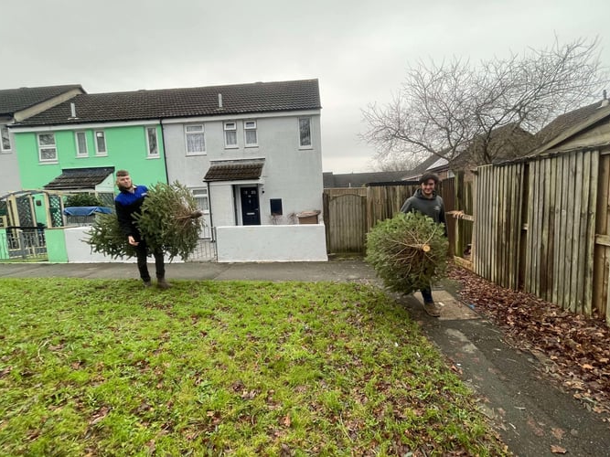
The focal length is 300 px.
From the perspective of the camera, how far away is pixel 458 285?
5.87 metres

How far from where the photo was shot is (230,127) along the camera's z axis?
607 inches

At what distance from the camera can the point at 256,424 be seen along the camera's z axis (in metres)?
2.28

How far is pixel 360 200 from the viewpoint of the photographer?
871cm

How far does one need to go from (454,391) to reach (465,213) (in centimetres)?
546

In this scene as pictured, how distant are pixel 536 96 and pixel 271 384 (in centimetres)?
1197

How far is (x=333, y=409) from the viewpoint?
8.06ft

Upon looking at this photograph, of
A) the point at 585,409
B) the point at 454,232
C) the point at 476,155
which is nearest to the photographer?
the point at 585,409

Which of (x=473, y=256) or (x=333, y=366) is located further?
(x=473, y=256)

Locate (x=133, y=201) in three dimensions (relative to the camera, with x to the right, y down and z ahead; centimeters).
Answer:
(-292, -46, 512)

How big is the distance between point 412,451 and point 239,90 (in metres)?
19.1

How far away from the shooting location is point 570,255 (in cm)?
405

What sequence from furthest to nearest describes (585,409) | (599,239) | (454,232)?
1. (454,232)
2. (599,239)
3. (585,409)

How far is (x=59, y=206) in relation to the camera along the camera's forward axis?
38.3ft

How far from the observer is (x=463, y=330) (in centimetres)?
399

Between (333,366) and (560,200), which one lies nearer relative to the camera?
(333,366)

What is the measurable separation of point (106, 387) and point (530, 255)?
5942mm

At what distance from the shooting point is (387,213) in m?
8.50

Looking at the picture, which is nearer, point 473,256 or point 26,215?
point 473,256

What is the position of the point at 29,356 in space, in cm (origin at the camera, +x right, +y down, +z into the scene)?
(-274, 128, 300)

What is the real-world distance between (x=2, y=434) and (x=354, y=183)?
4760 cm

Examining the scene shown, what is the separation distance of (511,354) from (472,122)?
1007 cm

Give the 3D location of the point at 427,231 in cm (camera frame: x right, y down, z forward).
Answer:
(173, 5, 415)
